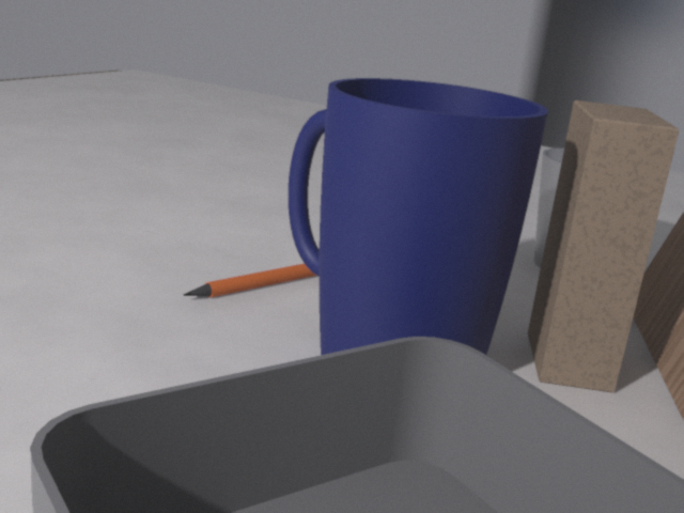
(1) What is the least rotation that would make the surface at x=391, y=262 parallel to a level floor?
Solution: Approx. 86°
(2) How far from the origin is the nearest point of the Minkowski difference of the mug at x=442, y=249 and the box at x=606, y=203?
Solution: Approx. 1.8 centimeters
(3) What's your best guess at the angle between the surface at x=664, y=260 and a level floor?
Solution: Approx. 72°
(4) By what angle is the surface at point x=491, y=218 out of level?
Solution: Approx. 87°
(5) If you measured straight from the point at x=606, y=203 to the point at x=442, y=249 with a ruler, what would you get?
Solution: Approx. 7.7 centimeters
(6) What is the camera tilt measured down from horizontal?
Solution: Approx. 20°
